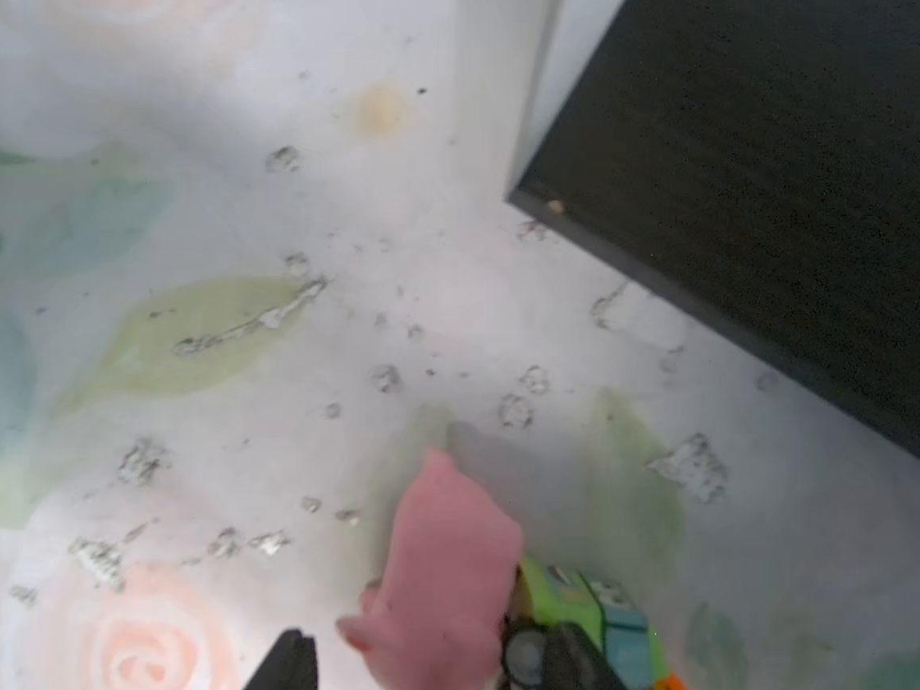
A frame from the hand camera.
TCP lateral offset to the pink toy near (426, 632) (cm; use signs: + is left):
-0.2
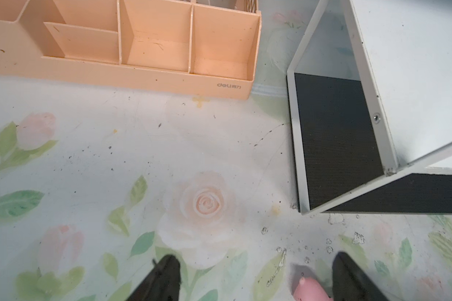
TCP lateral offset to the peach file organizer near (38, 26) (cm; use signs: + is left):
22.7
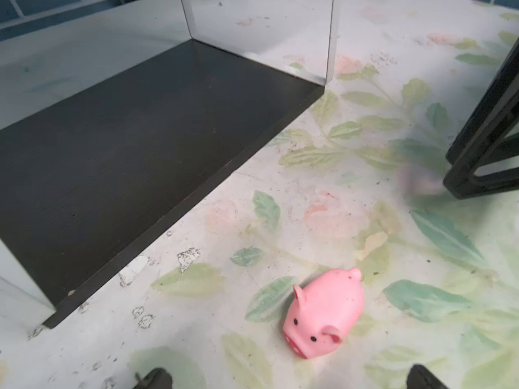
TCP lateral offset to the pink pig near (325, 310) (cm; count left as positive):
-1.9
